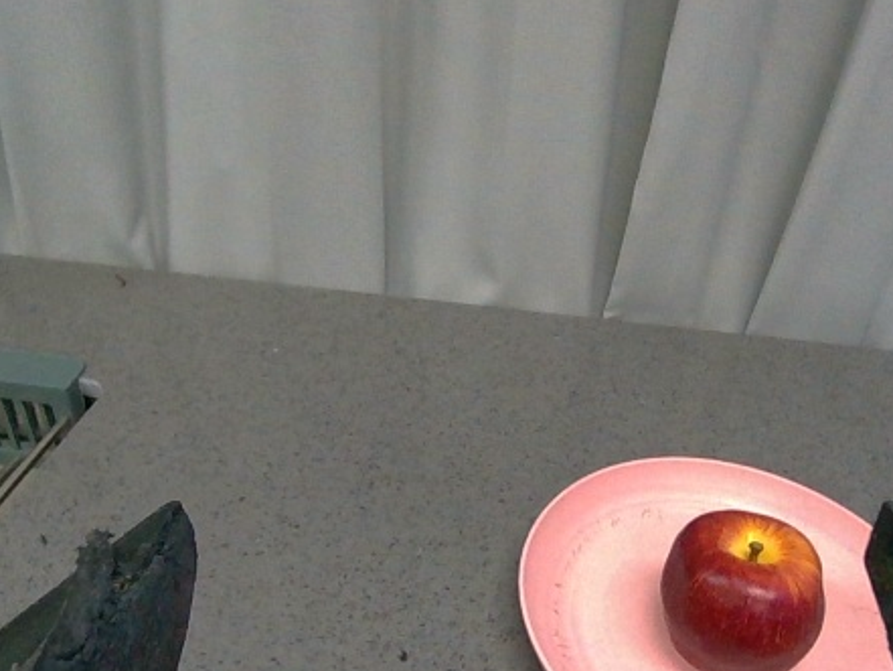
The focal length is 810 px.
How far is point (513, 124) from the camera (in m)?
0.639
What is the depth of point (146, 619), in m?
0.084
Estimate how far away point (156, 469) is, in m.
0.530
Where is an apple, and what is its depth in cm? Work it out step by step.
Location: (744, 603)
Opposite edges: (664, 606), (823, 588)
Apparent size = √((823 - 664)² + (606 - 588)²) = 160 px
True size ≈ 7.2 cm
Distance from the camera = focal length × true size / apparent size = 810 × 7.2 / 160 = 36.5 cm
